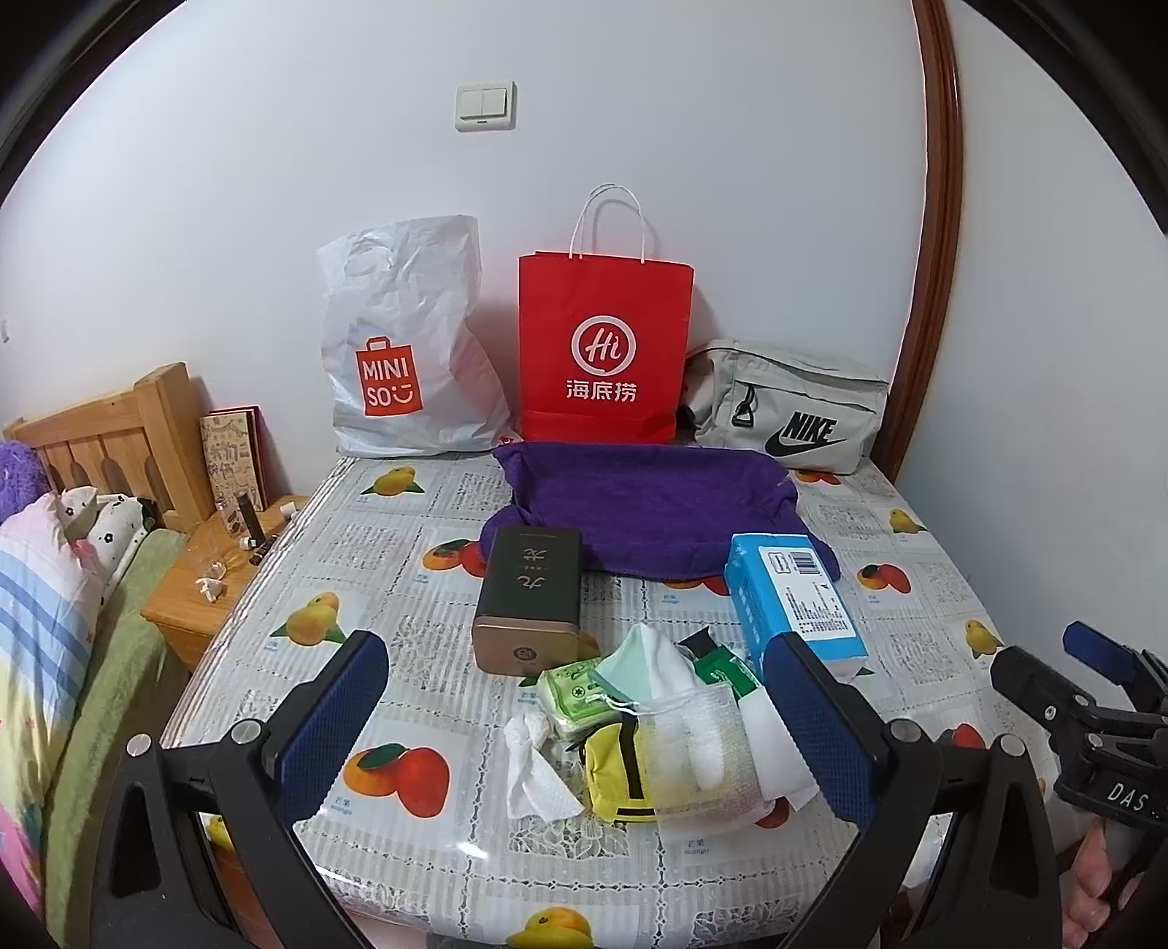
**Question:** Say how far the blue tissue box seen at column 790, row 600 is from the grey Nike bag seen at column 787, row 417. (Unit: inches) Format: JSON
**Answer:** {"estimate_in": 13.9}

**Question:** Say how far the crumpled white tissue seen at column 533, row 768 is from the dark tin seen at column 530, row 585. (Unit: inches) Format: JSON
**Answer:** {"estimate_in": 5.5}

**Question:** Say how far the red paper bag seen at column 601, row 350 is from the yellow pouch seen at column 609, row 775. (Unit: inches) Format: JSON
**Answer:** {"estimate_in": 19.7}

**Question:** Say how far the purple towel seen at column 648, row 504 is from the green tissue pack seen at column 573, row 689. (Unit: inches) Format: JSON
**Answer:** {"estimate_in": 11.1}

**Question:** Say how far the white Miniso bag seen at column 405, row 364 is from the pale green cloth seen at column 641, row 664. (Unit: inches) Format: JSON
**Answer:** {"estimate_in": 16.8}

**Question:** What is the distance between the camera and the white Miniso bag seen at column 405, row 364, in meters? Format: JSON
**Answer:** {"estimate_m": 0.496}

